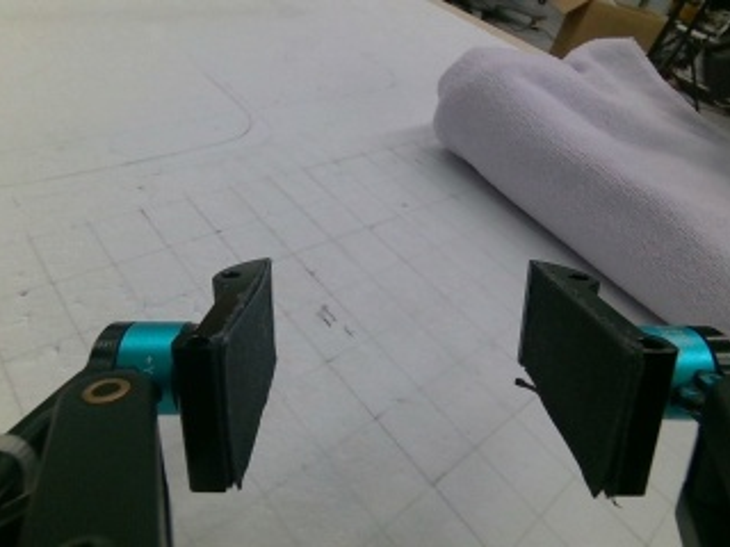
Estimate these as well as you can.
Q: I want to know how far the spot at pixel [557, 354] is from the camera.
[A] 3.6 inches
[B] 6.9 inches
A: [A] 3.6 inches
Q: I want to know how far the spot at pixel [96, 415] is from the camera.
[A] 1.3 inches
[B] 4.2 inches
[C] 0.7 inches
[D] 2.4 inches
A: [D] 2.4 inches
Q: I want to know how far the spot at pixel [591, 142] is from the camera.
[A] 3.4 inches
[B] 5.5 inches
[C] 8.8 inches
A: [C] 8.8 inches
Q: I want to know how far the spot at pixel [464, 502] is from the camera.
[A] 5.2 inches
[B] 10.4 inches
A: [A] 5.2 inches
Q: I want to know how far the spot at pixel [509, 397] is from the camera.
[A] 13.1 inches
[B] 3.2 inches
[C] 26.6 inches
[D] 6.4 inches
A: [D] 6.4 inches
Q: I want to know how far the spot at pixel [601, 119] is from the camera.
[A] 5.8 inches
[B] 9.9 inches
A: [B] 9.9 inches
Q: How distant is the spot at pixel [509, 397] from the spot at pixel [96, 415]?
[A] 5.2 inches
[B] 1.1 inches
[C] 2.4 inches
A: [A] 5.2 inches
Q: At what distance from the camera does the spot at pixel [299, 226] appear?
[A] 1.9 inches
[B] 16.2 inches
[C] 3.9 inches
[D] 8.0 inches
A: [D] 8.0 inches
